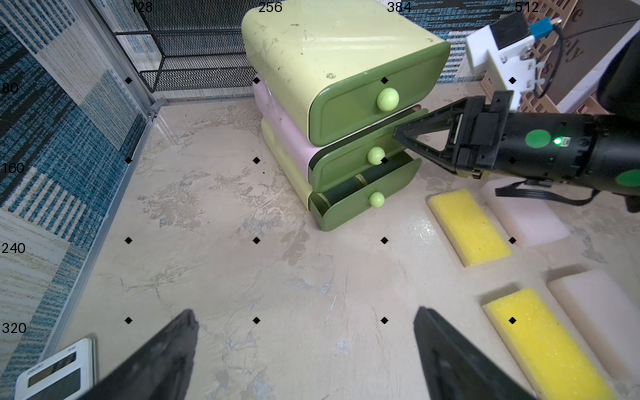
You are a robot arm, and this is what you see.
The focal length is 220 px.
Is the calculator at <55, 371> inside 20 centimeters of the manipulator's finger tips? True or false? False.
